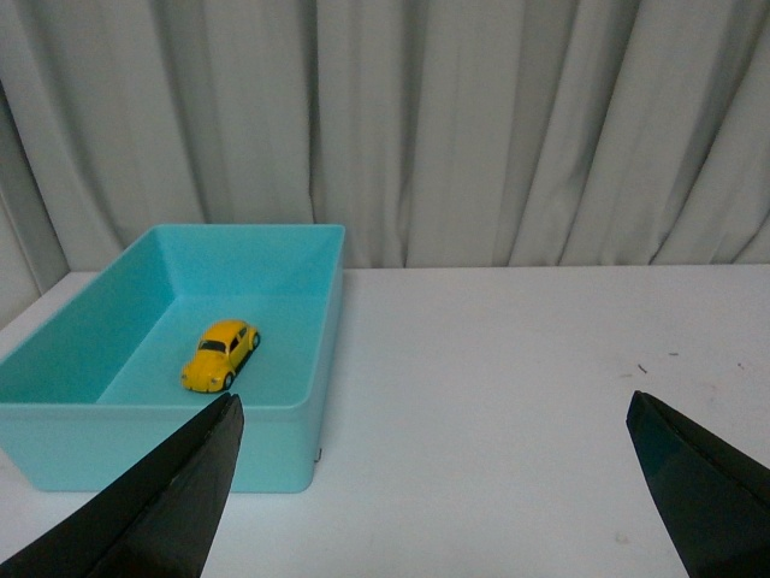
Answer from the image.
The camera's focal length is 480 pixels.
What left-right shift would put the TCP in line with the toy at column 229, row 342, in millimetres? Approximately 156 millimetres left.
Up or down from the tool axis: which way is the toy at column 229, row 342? You'd move down.
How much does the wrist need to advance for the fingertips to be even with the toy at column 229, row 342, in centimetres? 29.6 centimetres in the pointing direction.
